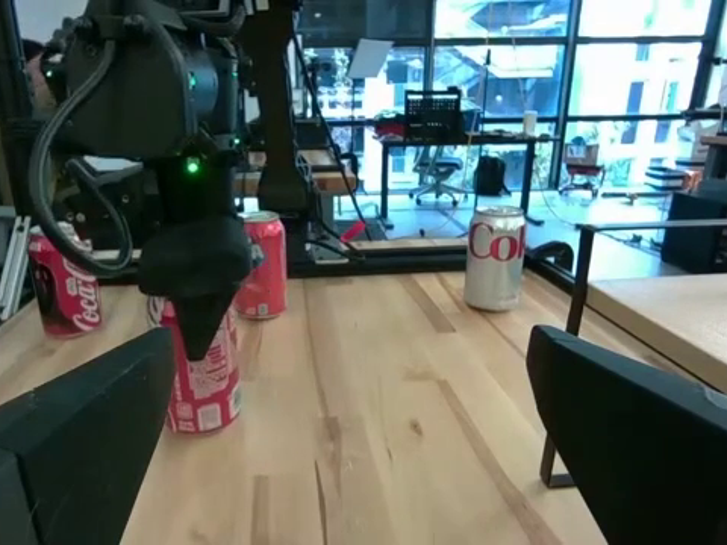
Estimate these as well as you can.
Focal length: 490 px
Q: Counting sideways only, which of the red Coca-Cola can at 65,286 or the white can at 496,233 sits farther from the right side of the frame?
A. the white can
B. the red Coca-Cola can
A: B
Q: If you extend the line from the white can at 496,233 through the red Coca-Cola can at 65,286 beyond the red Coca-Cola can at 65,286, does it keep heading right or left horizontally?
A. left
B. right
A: A
